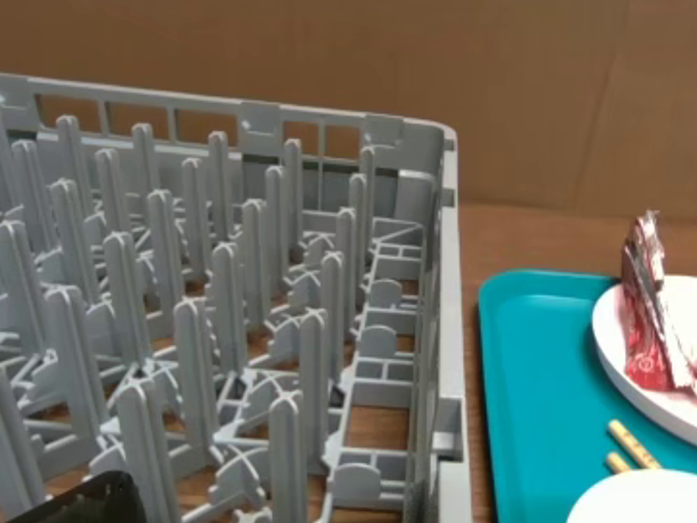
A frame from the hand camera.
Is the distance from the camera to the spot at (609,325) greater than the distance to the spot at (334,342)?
yes
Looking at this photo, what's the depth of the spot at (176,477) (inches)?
Roughly 11.8 inches from the viewpoint.
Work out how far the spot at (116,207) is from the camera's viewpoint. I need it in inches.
I'd say 17.8 inches.
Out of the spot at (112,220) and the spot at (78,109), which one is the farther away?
The spot at (78,109), I'd say.
